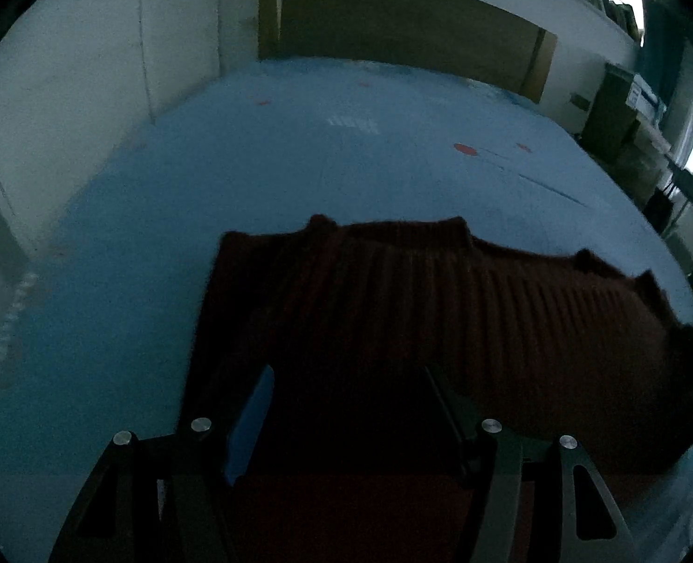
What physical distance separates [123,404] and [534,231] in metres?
0.398

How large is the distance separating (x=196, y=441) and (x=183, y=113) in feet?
2.147

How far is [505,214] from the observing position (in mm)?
283

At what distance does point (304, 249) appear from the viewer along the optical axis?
0.156 m

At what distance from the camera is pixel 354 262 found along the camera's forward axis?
0.149 metres

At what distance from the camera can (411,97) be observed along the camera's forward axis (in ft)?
1.980

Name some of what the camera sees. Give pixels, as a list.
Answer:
- dark red knitted sweater [436,315]

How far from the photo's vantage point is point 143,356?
5.64 inches

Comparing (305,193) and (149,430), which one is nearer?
(149,430)

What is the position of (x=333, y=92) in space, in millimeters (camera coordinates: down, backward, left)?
(-436, -557, 28)

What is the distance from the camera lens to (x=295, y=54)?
3.760ft

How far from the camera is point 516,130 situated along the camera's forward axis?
58.7 cm

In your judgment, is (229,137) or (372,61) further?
(372,61)

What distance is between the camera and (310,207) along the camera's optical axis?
24.9 cm

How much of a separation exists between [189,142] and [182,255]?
0.865ft

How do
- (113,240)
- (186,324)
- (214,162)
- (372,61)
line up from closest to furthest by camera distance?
(186,324), (113,240), (214,162), (372,61)

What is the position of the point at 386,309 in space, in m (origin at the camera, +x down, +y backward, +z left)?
(0.013, -0.130, -0.018)

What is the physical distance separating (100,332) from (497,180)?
1.522 ft
